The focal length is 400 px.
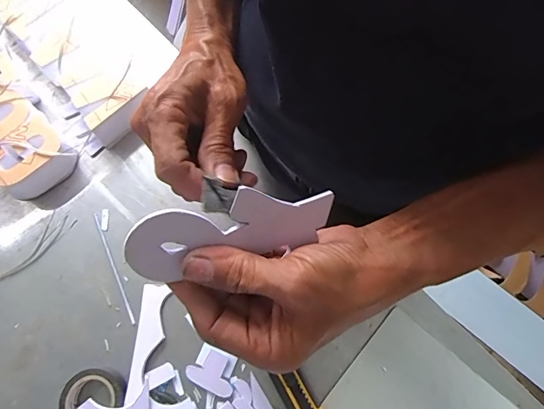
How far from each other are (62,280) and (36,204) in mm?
99

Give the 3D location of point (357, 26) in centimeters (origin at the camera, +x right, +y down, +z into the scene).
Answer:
(5.7, -11.8, 26.7)

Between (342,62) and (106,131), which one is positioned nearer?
(342,62)

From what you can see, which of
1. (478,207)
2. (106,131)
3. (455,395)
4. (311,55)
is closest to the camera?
(478,207)

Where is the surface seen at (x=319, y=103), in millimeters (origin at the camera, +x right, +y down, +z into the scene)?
(33, -71, 283)

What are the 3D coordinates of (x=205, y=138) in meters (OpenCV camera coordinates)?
(-0.044, -0.044, 0.266)

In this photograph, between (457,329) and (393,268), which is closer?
(393,268)

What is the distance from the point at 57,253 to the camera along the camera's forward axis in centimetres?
45.0

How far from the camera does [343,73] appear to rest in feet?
0.904

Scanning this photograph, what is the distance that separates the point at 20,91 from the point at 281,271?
431mm

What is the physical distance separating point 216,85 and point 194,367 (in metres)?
0.290

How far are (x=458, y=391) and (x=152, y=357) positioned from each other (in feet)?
1.030

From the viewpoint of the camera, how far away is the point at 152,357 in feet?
1.358

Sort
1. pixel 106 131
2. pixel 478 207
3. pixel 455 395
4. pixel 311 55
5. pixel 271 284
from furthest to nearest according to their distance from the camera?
pixel 106 131 → pixel 455 395 → pixel 311 55 → pixel 478 207 → pixel 271 284

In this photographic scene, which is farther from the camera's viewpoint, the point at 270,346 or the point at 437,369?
the point at 437,369

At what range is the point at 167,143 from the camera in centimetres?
24.1

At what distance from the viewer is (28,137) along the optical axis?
0.449m

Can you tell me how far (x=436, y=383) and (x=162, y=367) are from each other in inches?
11.08

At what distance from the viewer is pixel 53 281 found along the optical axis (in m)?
0.440

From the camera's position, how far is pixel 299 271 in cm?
20.8

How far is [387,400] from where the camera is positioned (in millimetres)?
403

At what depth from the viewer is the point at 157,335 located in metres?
0.418

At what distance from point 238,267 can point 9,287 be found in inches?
13.86
